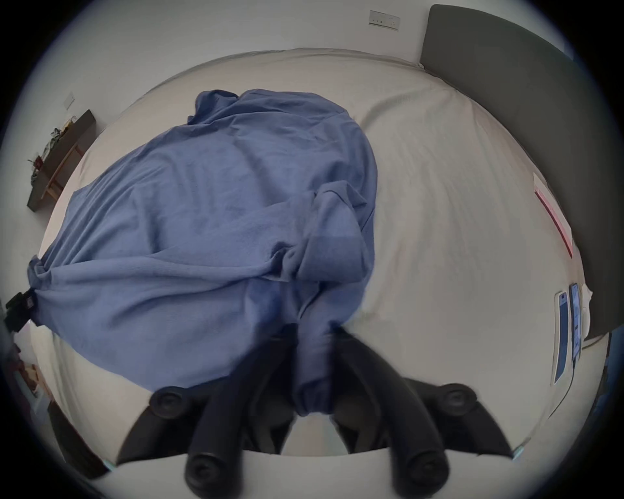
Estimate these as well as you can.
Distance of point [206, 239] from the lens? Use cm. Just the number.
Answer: 12.2
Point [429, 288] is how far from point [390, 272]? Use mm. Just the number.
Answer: 35
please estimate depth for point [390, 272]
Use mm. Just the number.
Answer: 126
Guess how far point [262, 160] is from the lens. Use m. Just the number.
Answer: 0.155
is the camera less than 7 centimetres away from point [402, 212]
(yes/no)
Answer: No.
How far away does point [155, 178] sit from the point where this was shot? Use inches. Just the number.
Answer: 6.8
